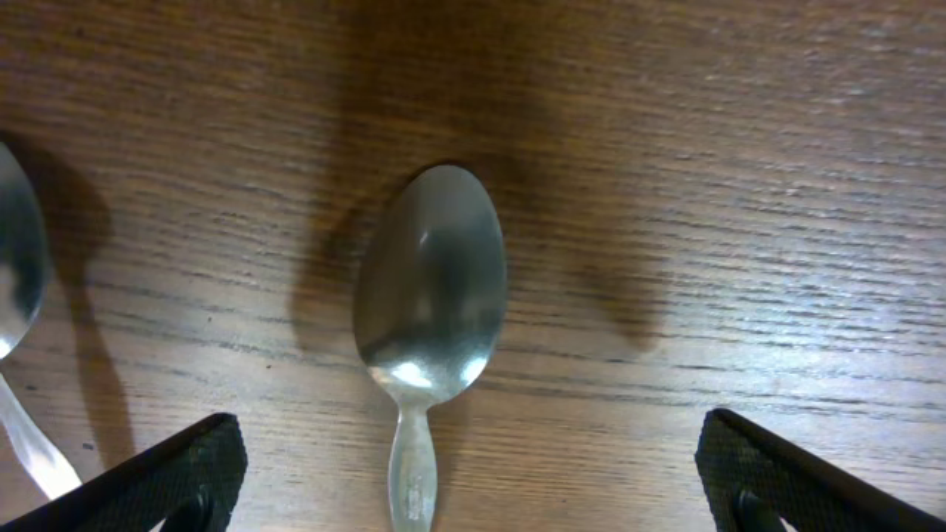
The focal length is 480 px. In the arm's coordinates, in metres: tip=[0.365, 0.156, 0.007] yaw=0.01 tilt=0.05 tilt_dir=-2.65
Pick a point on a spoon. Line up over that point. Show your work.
Spoon: pixel (432, 278)
Going straight down, the gripper lands at: (473, 381)
Error right in the picture: about -0.008 m
Error up in the picture: about 0.033 m
Picture right, in the arm's axes = (cos(yaw), sin(yaw)) = (cos(0.01), sin(0.01)) = (1.000, 0.010)
Picture up, in the arm's axes = (-sin(yaw), cos(yaw)) = (-0.010, 1.000)
Move = error right * picture right + error up * picture up = -0.008 * (1.000, 0.010) + 0.033 * (-0.010, 1.000) = (-0.008, 0.033) m
Goal = tip + move = (0.365, 0.156) + (-0.008, 0.033) = (0.357, 0.189) m
Distance to move = sqrt((-0.008)^2 + 0.033^2) = 0.034 m
Already lined up (within 0.02 m)? 0.034 >= 0.02, so no
